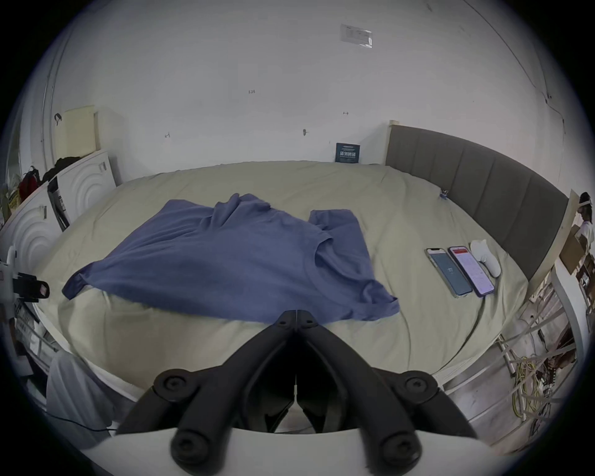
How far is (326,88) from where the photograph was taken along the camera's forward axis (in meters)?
0.852

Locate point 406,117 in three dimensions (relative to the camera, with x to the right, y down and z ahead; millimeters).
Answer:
(807, -897, 947)

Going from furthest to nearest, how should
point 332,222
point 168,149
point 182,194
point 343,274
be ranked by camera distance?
point 168,149 > point 182,194 > point 332,222 > point 343,274

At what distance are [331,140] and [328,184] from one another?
0.636 meters

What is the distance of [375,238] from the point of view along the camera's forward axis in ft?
1.247

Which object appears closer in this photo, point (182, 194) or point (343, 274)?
point (343, 274)

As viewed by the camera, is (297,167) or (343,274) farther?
(297,167)

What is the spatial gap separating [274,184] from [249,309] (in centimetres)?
50.5

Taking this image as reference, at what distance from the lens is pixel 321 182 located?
2.158 ft

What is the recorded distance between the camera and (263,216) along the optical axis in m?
0.395

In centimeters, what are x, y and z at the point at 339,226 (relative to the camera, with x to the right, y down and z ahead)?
(9.4, -2.7, 38.8)

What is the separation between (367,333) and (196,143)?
134.7 centimetres

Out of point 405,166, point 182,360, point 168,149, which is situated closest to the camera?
point 182,360

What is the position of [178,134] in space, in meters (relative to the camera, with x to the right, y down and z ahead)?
(-0.828, -0.723, 0.902)

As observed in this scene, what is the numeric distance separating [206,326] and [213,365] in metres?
0.059

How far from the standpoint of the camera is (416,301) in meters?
0.245

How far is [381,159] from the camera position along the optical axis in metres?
1.146

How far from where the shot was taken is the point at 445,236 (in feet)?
1.265

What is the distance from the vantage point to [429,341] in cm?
18.4

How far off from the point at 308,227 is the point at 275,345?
0.295 meters

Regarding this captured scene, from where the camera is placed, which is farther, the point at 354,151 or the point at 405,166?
the point at 354,151

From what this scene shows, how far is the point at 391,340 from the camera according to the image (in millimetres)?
197

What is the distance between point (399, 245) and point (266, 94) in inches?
44.12
